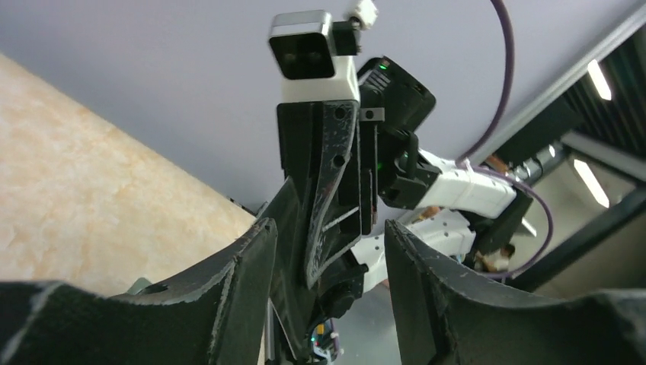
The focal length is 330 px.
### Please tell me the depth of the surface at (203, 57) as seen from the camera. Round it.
59 cm, roughly.

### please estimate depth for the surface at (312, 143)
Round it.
Depth: 22 cm.

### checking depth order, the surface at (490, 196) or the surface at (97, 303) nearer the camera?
The closer one is the surface at (97, 303).

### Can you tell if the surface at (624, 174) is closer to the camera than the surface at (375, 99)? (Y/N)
N.

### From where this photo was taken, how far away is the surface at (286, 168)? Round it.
Depth: 22 cm.

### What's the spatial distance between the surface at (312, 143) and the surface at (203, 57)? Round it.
Estimated: 47 cm.

